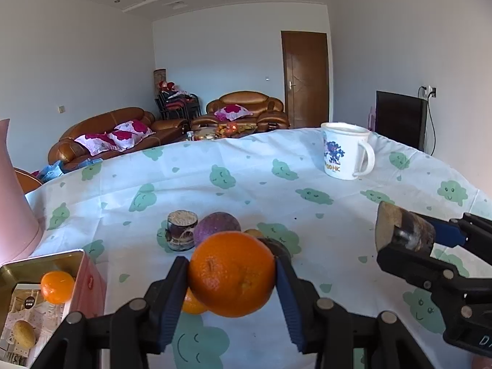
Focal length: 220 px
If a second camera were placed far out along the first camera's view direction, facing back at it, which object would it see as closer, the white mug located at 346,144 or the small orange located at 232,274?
The white mug.

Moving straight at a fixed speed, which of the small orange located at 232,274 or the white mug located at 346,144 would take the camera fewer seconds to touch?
The small orange.

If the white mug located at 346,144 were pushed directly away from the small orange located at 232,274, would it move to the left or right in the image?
Right.

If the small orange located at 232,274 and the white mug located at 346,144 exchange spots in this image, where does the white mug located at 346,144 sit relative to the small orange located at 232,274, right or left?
Left.

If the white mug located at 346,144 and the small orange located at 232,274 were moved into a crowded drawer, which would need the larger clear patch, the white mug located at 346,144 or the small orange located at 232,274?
The white mug.

